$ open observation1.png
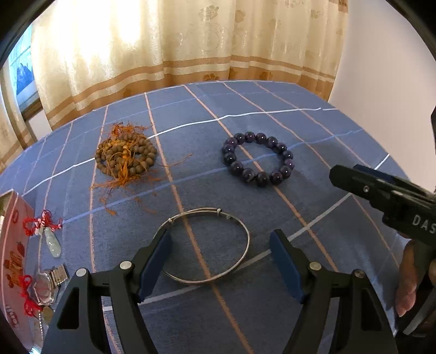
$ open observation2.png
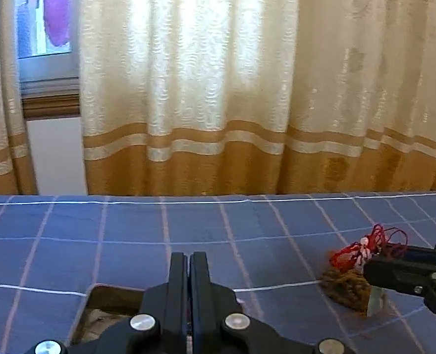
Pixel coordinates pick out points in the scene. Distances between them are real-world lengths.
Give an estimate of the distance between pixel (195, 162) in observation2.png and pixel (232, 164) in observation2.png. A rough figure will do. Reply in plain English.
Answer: Around 14 centimetres, point to point.
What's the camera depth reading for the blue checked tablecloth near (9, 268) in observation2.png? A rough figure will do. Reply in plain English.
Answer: I'd say 30 centimetres.
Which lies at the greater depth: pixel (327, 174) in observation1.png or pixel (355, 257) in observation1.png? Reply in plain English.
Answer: Pixel (327, 174) in observation1.png is further away.
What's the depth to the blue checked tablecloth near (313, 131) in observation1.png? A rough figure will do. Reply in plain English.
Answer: It's about 24 centimetres away.
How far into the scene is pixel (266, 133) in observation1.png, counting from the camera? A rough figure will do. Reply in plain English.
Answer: Looks like 22 centimetres.
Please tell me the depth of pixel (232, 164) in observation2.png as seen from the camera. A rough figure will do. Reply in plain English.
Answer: Depth: 91 centimetres.
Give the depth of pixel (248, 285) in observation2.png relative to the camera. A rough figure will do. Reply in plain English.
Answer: Roughly 35 centimetres from the viewpoint.
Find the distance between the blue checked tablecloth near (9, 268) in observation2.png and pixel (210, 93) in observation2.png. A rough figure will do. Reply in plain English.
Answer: About 60 centimetres.
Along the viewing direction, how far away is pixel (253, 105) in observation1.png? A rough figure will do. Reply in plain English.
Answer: 28 centimetres, roughly.
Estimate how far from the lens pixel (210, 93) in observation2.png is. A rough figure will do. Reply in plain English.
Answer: Maybe 74 centimetres.
